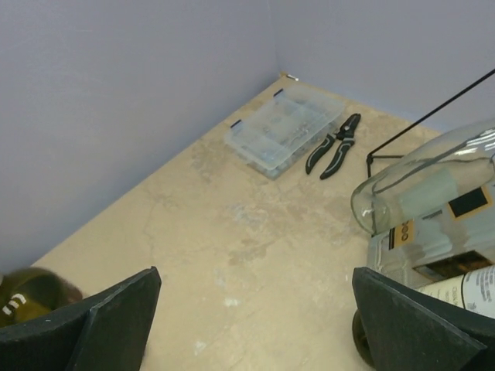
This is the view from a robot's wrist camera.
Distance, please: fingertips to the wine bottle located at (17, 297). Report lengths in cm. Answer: 25.8 centimetres
